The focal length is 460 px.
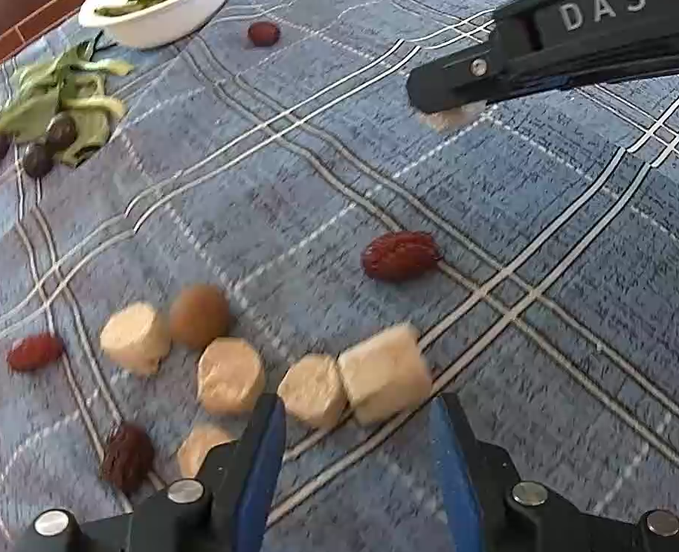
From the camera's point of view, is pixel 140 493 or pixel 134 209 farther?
pixel 134 209

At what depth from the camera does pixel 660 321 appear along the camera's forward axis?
0.147 meters

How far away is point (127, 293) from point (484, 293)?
0.155 metres

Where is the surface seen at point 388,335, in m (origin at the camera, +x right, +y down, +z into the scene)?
(0.016, 0.019, 0.147)

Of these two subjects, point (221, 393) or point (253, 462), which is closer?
point (253, 462)

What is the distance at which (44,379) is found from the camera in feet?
0.580

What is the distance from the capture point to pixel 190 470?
0.134 meters

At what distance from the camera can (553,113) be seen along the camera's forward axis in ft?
0.708

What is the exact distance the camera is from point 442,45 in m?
0.267

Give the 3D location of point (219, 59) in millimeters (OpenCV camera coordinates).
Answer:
(-87, -156, 294)

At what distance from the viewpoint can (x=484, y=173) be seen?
202mm

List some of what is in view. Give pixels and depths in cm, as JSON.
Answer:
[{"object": "brown round fruit", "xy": [201, 314], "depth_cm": 16.6}, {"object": "blue checked tablecloth", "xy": [584, 323], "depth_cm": 15.4}, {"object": "pale cube-shaped chunk", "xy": [387, 383], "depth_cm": 13.7}]

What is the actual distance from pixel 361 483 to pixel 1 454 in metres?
0.168

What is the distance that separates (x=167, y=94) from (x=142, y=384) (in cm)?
20.0

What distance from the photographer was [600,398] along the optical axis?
13.8 centimetres

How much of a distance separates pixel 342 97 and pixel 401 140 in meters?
0.054

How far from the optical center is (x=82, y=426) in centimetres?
16.2

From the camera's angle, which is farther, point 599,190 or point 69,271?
point 69,271
